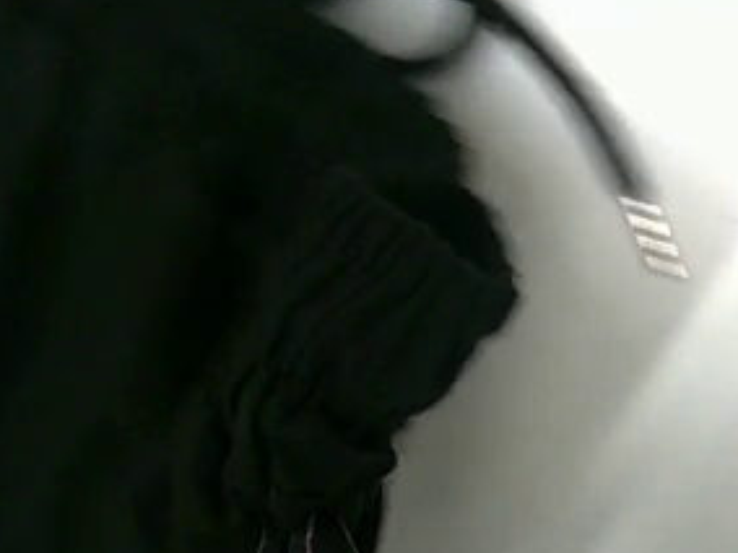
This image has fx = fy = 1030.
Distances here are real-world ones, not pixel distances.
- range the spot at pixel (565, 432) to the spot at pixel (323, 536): 11.2 centimeters.
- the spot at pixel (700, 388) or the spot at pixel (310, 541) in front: The spot at pixel (310, 541).
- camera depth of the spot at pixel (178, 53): 21.1 centimeters.
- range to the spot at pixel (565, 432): 22.5 centimeters.
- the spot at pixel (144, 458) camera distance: 21.2 centimeters.
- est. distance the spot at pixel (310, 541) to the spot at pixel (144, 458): 9.9 centimeters.
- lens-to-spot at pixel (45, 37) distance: 21.1 centimeters.
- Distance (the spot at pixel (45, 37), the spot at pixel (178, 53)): 2.7 centimeters.
